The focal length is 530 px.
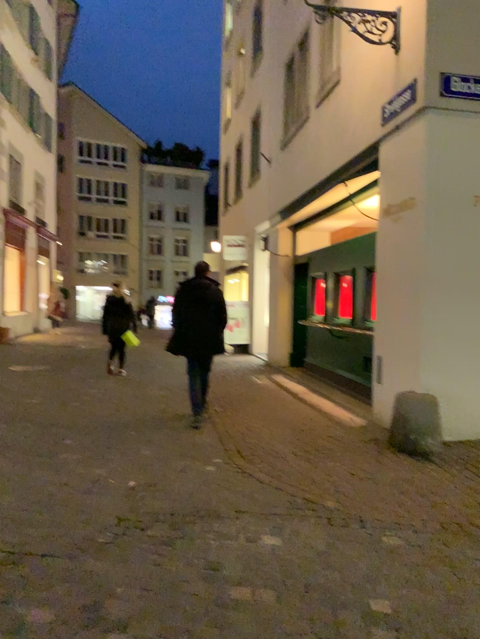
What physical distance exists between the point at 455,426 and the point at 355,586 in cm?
270

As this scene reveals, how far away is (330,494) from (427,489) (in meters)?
0.72

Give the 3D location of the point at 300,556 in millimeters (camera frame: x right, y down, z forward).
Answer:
(304, 1217, 2648)

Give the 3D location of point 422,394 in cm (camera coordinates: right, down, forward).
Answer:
(167, 75, 484)

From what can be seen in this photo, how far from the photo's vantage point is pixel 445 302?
477 cm

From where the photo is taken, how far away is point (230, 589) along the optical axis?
7.65 feet

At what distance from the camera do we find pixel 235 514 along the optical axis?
3137mm

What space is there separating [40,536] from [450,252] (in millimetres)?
3932

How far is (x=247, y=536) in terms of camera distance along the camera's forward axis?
285 centimetres

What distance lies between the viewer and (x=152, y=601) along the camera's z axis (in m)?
2.22

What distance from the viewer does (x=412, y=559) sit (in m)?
2.69

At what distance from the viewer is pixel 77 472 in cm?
374

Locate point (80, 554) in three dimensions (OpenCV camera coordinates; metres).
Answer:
(-0.77, 1.18, 2.58)

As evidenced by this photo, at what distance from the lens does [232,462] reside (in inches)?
164

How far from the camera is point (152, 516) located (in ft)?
10.0
